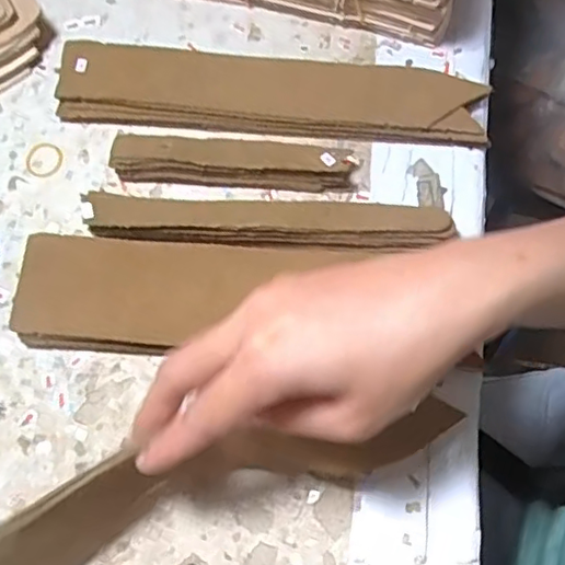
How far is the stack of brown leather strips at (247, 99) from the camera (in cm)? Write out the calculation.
Endpoints: (58, 80), (470, 107)
Actual size ≈ 23.9 cm
Size in the image = sqrt((470 - 58)^2 + (107 - 80)^2) = 413 px
Focal length ≈ 660 px
Distance = focal length * actual size / size in the image = 660 * 23.9 / 413 = 38.2 cm
